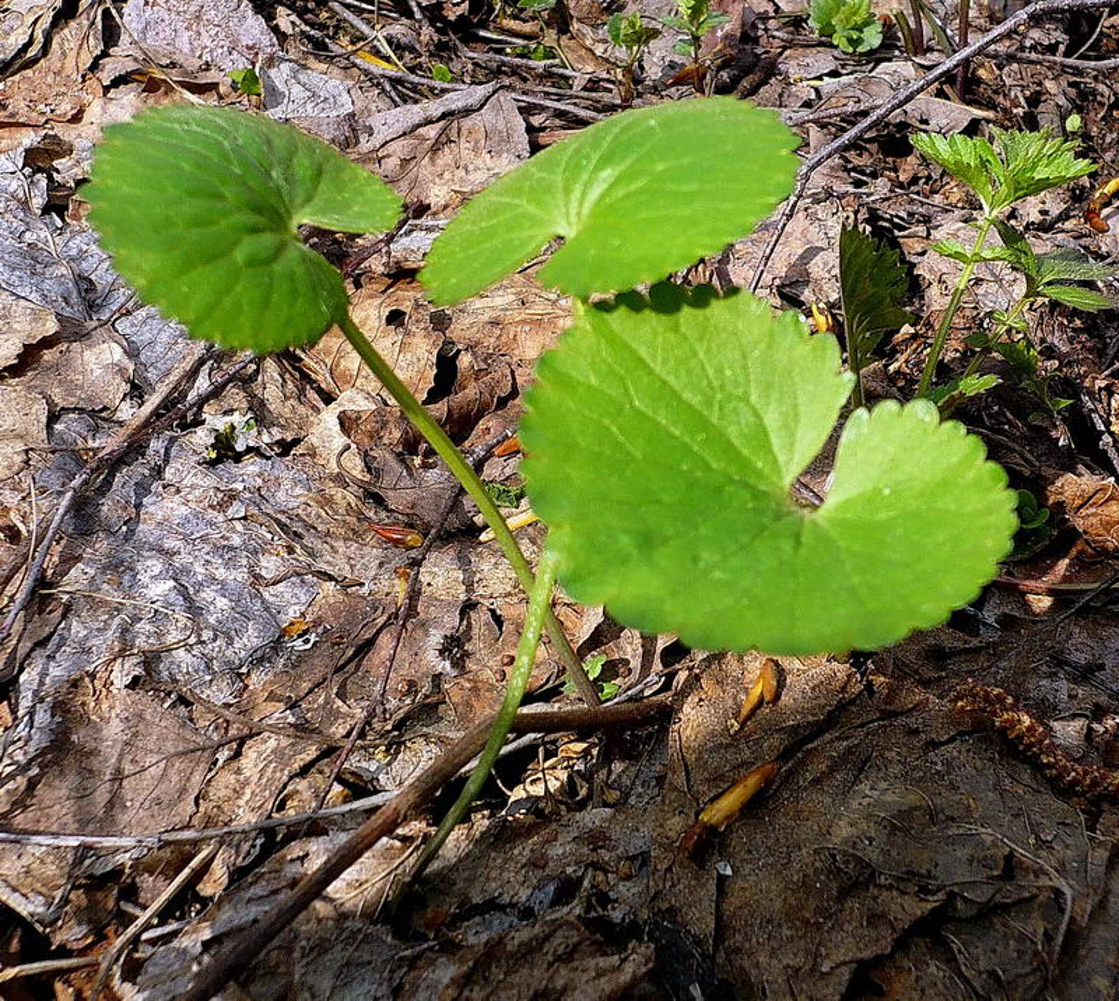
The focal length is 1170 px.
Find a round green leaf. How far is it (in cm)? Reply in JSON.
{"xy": [726, 467], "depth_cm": 10.5}
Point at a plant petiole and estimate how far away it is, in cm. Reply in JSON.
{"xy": [473, 491], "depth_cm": 12.2}
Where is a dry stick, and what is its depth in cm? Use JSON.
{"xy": [403, 615], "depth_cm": 14.8}
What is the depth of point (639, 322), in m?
0.110
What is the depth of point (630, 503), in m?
0.100
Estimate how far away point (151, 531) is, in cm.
15.5
